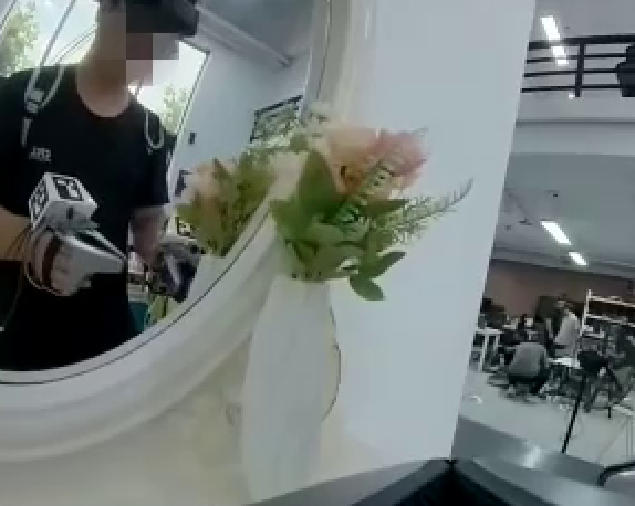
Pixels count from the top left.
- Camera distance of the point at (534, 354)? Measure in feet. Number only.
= 11.3
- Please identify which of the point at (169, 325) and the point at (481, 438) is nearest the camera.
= point at (169, 325)
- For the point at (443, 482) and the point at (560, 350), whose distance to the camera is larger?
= point at (560, 350)
